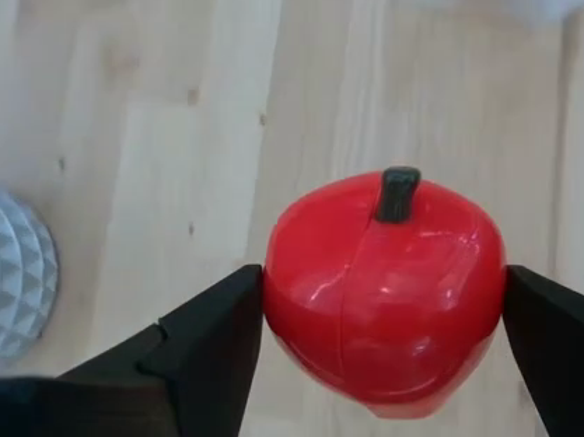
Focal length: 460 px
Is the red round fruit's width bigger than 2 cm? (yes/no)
Yes
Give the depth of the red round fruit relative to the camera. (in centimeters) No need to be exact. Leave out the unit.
9
